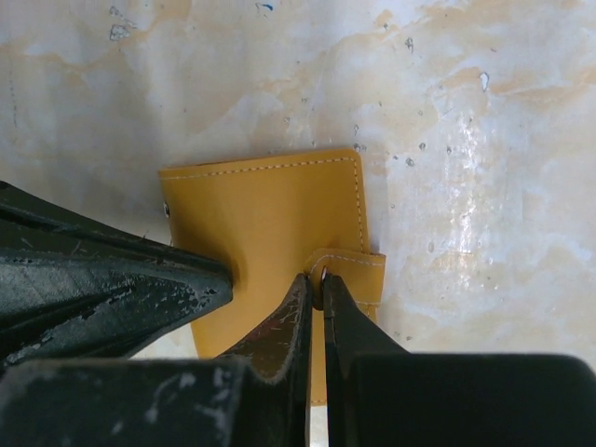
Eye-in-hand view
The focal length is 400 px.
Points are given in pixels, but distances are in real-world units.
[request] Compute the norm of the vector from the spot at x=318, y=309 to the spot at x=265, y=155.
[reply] 7.7 centimeters.
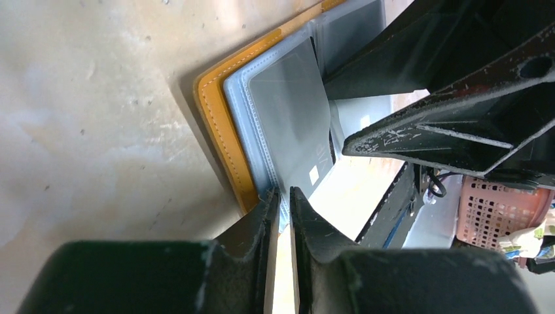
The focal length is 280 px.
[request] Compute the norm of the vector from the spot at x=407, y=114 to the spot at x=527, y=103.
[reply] 5.5 centimeters.
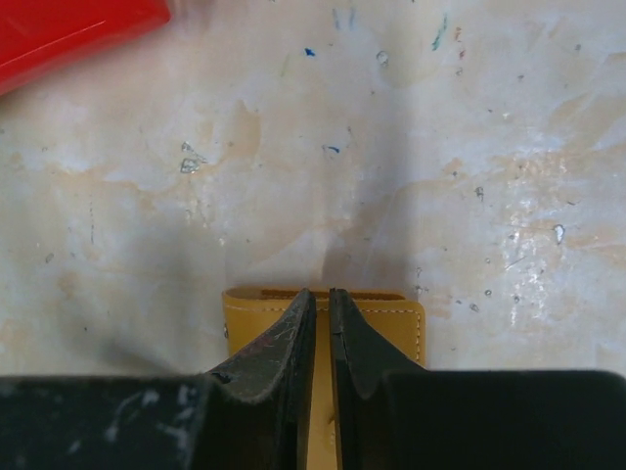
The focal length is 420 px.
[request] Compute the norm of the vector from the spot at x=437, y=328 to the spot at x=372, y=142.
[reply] 7.4 centimeters.
